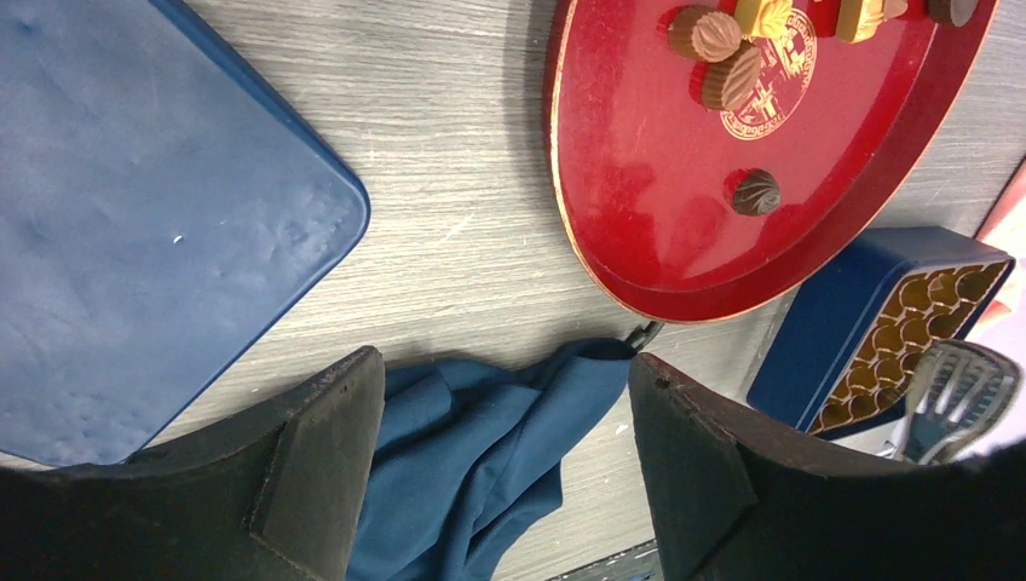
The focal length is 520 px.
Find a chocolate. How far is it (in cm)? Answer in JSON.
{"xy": [703, 29], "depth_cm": 24.5}
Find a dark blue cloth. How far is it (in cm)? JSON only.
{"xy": [482, 423], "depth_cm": 29.6}
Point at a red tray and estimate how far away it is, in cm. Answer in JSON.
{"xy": [689, 260], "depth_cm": 34.9}
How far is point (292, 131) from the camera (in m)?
0.200
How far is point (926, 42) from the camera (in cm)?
33.4
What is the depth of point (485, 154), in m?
0.249
